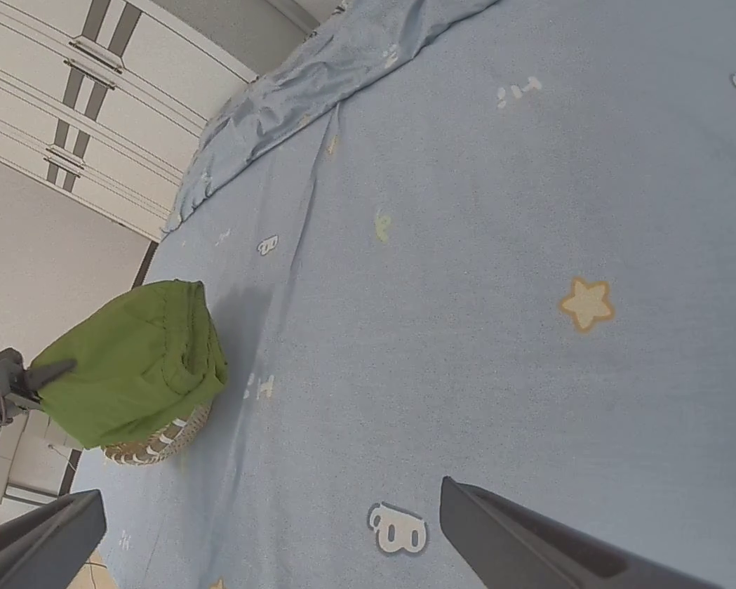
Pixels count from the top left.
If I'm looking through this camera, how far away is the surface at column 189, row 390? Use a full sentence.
The distance from the camera to the surface at column 189, row 390 is 38.9 cm.
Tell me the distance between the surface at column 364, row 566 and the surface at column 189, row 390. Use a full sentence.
The Euclidean distance from the surface at column 364, row 566 to the surface at column 189, row 390 measures 28.1 cm.
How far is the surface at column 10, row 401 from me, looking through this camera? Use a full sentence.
From the lens, the surface at column 10, row 401 is about 29.1 cm away.
